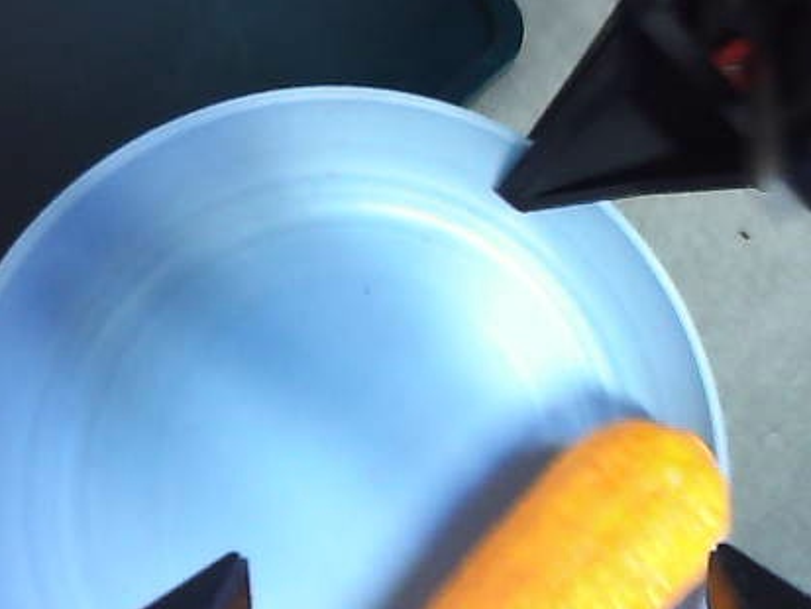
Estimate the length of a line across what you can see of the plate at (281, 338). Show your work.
Real span ≈ 13.8 cm
Edge pixels: (63, 195), (421, 602)
Apparent span = sqrt((421 - 63)^2 + (602 - 195)^2) = 542 px
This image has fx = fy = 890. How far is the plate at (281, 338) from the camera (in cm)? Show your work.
Depth = focal length * real span / apparent span = 890 * 13.8 / 542 = 22.7 cm
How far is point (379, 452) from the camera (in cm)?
24.7
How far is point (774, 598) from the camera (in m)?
0.102
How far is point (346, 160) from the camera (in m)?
0.238
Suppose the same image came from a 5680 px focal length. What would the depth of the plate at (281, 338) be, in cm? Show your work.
Depth = focal length * real span / apparent span = 5680 * 13.8 / 542 = 144.6 cm
